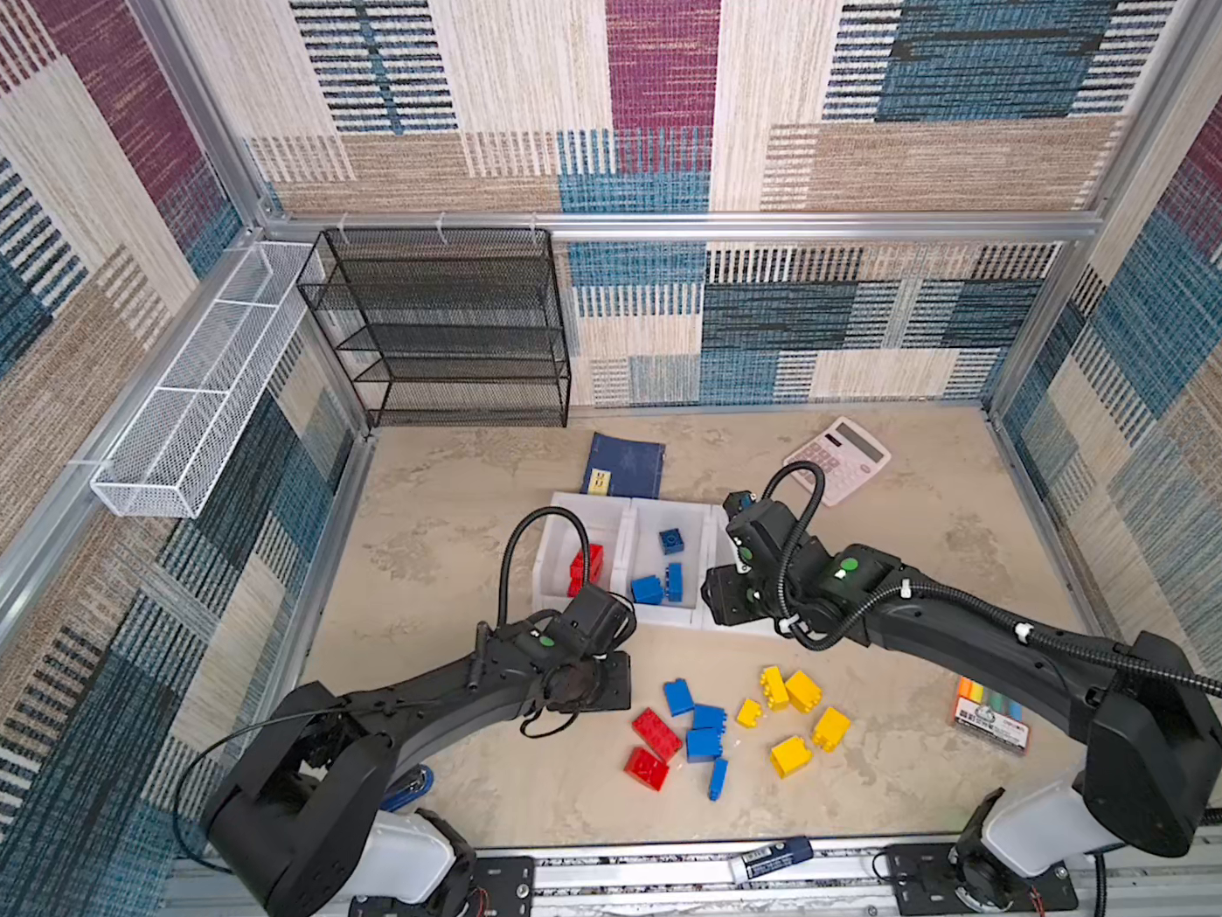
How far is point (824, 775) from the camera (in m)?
0.832
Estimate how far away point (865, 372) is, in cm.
122.2
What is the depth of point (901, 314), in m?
1.121
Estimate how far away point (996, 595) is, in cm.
98.6
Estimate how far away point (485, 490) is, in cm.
113.0
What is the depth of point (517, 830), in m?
0.797
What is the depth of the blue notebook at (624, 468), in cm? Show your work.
Real size ~ 12.7 cm
Edge pixels: (587, 461), (660, 474)
Size in pixels = sqrt((660 - 587)**2 + (474 - 461)**2) = 74 px
Focal length ~ 660 px
Depth = focal length * real size / size in pixels = 660 * 12.7 / 74 = 113.3 cm
